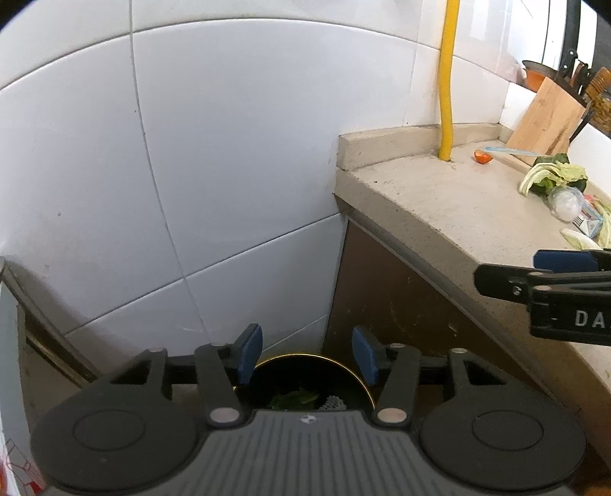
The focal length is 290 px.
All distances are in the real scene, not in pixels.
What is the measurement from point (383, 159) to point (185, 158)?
9.41 inches

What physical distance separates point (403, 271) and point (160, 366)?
29.3 cm

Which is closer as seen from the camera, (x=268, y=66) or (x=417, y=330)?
(x=268, y=66)

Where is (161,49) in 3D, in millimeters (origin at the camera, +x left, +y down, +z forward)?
(99, -149, 136)

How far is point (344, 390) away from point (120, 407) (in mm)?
440

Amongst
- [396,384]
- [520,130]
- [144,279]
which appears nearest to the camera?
[396,384]

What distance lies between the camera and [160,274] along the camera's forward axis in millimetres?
262

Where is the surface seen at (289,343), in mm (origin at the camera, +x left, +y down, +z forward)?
(28, 150, 529)

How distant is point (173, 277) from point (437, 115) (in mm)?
431

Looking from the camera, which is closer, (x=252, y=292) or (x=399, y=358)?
(x=399, y=358)

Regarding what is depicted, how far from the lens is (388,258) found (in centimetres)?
33.4

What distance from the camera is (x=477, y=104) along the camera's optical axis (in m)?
0.424

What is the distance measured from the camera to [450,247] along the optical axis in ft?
0.759

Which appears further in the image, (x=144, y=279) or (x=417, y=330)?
(x=417, y=330)

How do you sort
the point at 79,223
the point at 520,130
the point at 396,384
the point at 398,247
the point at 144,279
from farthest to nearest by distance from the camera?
1. the point at 520,130
2. the point at 398,247
3. the point at 144,279
4. the point at 79,223
5. the point at 396,384

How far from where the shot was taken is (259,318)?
1.373 feet

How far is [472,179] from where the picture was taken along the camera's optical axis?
1.103ft

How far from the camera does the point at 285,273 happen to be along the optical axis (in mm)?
387

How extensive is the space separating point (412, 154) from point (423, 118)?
0.064 m

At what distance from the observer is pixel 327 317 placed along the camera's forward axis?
55.2 centimetres

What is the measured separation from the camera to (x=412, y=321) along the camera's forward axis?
0.339 meters

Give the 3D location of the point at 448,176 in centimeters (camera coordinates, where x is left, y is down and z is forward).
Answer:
(-19.3, -11.8, 33.1)

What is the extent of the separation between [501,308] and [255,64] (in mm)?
291
